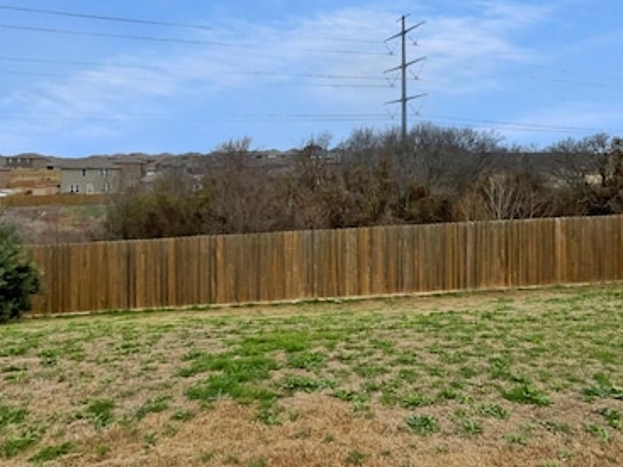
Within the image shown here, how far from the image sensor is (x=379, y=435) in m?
4.31

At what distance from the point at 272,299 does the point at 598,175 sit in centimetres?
1915

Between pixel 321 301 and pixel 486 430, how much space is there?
1083 centimetres

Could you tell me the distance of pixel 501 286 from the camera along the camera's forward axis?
1575 centimetres

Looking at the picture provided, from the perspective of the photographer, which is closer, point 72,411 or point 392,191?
point 72,411

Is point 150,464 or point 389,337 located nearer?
point 150,464

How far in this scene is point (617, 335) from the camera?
692 cm

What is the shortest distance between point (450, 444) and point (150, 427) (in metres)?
1.84

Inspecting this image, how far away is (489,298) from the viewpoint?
13.8m

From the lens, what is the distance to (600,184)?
1107 inches

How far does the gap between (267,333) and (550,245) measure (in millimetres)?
10025

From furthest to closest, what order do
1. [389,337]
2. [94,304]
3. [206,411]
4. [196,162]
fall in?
[196,162]
[94,304]
[389,337]
[206,411]

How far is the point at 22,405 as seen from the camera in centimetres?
512

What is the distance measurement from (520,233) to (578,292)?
2540mm

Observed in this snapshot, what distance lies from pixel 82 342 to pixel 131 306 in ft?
26.3

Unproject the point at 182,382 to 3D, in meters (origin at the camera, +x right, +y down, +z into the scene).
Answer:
(-0.94, 1.09, 5.41)

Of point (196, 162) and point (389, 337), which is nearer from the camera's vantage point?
point (389, 337)

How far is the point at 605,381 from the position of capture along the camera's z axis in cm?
519

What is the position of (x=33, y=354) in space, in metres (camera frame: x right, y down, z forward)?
(-2.56, 1.10, 6.81)

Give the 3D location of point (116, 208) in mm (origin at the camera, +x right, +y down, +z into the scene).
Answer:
(-7172, -968, 26618)

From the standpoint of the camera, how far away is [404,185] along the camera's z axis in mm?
28446

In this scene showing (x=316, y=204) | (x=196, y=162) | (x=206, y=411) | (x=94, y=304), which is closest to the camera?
(x=206, y=411)

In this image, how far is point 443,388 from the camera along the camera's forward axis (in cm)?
508
